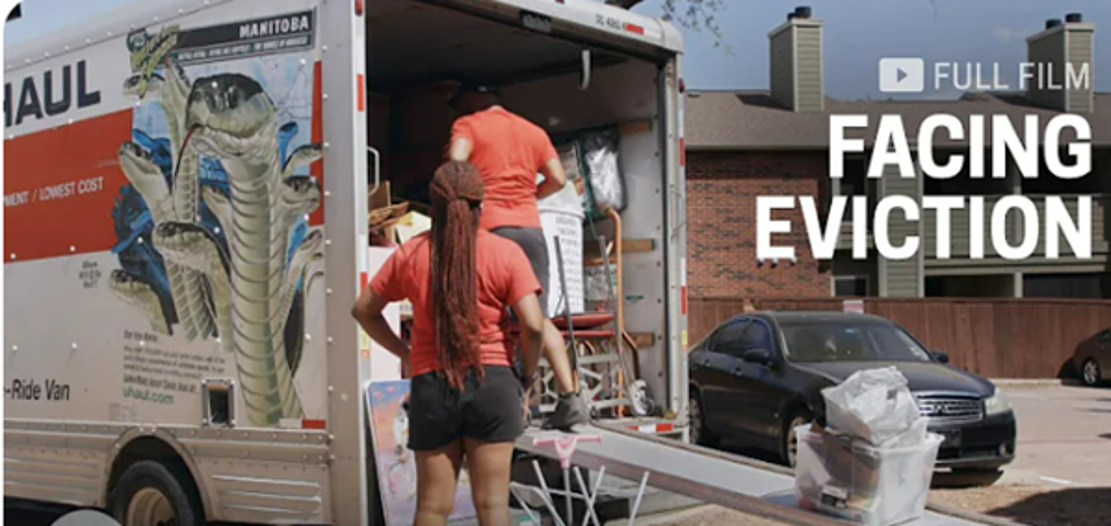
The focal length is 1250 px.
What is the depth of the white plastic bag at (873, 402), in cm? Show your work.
Edges: (826, 417), (926, 418)
Physical size ≈ 36.1 cm
Size in the image = √((926 − 826)² + (418 − 417)²) = 100 px
Depth = focal length × physical size ÷ size in the image = 1250 × 36.1 ÷ 100 = 451.2 cm
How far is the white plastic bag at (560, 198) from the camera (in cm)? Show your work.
Edges: (537, 202), (584, 202)
Physical size ≈ 27.4 cm
Size in the image = 584 − 537 = 47 px
Depth = focal length × physical size ÷ size in the image = 1250 × 27.4 ÷ 47 = 728.7 cm
